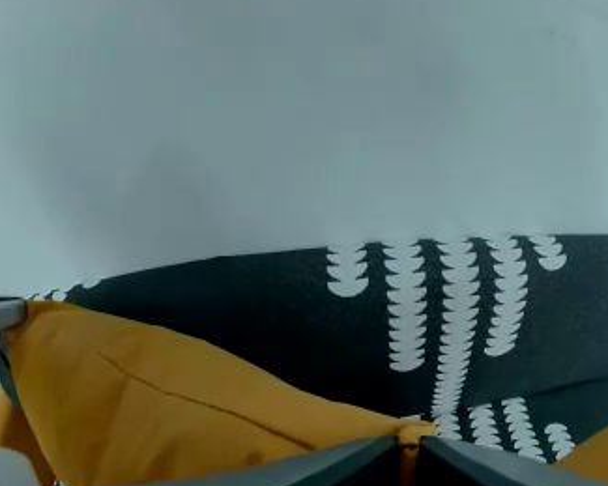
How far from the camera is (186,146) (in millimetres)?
302

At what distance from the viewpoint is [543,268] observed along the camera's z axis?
25.1 centimetres

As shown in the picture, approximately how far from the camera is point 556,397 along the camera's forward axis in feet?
0.963

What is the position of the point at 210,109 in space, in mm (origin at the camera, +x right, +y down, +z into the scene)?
(-92, -125, 280)

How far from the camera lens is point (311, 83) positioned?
0.255 m

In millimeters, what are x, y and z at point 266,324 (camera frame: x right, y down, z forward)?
(-45, 90, 326)

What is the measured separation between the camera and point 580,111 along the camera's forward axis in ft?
0.658

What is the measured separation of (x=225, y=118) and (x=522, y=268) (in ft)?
1.147

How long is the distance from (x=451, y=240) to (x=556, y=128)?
6.85 inches

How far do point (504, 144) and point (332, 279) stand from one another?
0.233 meters

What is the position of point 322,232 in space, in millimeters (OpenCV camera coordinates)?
(21, -12, 334)

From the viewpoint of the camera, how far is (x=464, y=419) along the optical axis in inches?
12.51

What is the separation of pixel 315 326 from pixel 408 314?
10.6cm

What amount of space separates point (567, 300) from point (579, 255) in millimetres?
62

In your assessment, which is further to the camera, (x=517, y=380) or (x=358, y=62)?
(x=517, y=380)

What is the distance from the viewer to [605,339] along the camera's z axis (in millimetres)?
247

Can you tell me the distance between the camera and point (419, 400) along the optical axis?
0.330 meters

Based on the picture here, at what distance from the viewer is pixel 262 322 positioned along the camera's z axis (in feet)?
1.073

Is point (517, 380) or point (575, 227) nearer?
point (575, 227)

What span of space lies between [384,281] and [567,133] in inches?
10.40

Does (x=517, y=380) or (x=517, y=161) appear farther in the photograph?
(x=517, y=380)
